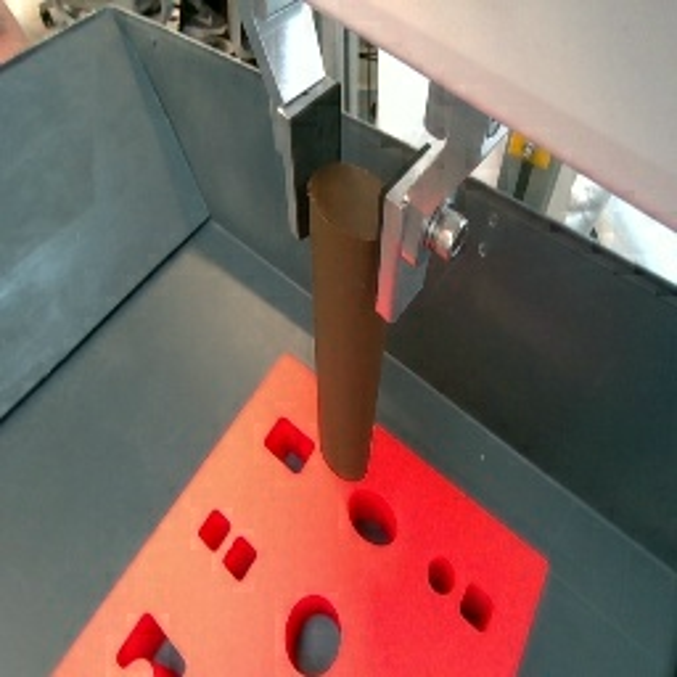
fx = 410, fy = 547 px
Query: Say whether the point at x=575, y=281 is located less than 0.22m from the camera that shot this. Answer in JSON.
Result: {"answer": false}
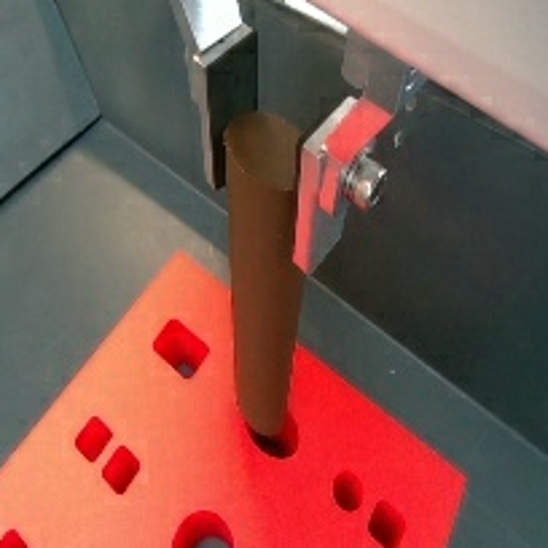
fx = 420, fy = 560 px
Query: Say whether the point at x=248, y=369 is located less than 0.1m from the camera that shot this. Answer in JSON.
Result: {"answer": false}
